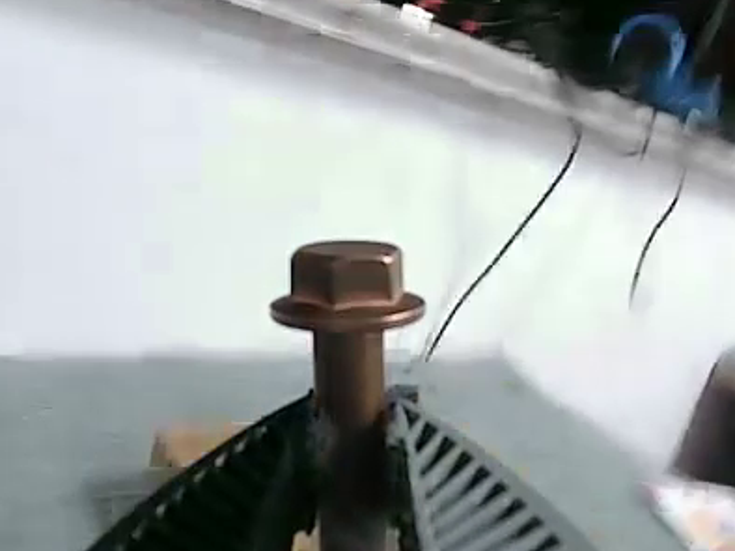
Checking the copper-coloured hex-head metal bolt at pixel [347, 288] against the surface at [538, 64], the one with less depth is the copper-coloured hex-head metal bolt at pixel [347, 288].
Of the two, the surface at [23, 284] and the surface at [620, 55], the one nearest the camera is the surface at [23, 284].
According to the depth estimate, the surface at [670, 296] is 40.2 in from the camera.
